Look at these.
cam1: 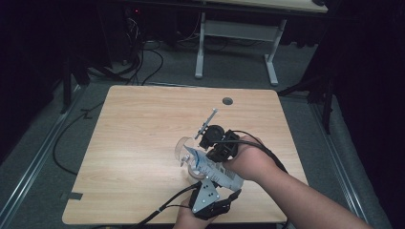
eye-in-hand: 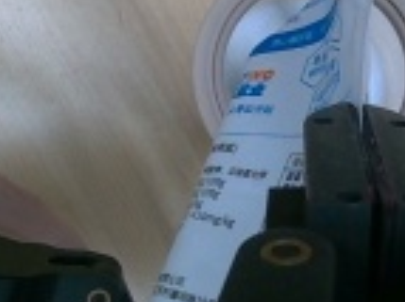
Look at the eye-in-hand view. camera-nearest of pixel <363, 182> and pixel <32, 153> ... Pixel <363, 182>
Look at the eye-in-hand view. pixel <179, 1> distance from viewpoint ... 11.3 inches
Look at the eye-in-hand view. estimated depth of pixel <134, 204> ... 11.5 inches
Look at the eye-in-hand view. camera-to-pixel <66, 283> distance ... 5.3 inches
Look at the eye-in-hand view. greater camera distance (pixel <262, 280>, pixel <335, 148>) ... Pixel <335, 148>
